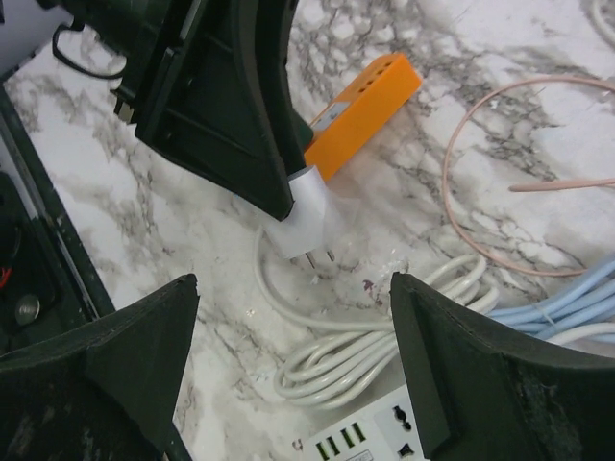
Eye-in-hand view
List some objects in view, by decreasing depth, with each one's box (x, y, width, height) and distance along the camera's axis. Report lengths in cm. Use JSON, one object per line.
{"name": "orange box", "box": [305, 53, 116, 128], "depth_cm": 30.8}
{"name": "coiled white cable", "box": [253, 229, 246, 180], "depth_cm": 27.3}
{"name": "white power strip", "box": [304, 385, 121, 76], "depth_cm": 24.9}
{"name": "light blue cable", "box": [489, 255, 126, 88], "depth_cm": 24.8}
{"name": "coiled white cable", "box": [548, 323, 67, 23], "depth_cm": 24.1}

